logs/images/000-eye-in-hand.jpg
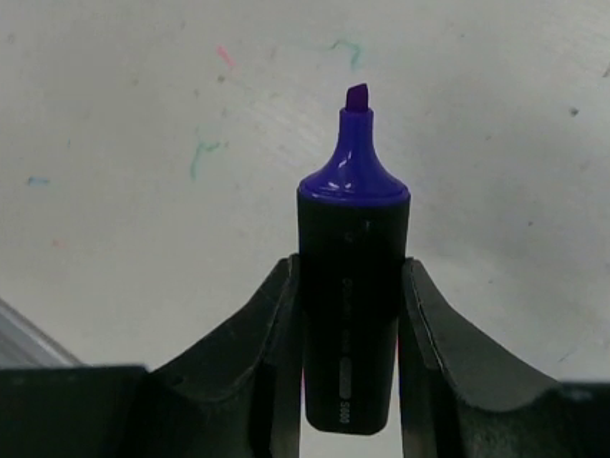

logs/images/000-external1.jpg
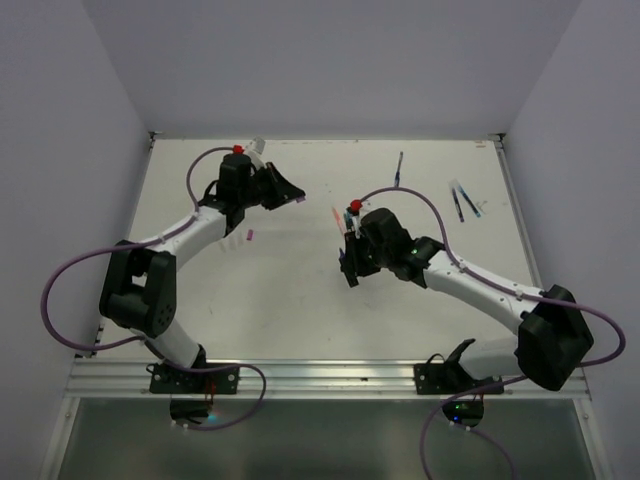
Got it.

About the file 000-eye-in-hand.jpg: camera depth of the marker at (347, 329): 6 in.
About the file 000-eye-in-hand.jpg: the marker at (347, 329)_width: 1 in.
